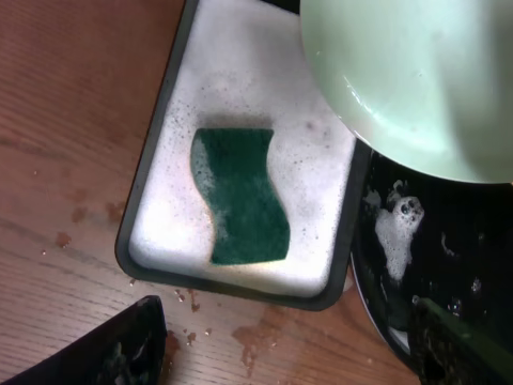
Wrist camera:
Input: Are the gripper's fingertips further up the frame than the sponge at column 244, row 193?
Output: no
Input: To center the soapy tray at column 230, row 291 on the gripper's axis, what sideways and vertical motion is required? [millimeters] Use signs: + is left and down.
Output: [+47, +132]
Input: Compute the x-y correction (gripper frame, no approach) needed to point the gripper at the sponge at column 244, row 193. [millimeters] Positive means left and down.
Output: [+35, +56]
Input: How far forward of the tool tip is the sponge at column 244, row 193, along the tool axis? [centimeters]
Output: 19.0
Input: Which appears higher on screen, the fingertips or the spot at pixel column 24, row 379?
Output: the fingertips
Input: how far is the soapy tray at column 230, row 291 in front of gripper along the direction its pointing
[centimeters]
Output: 15.6
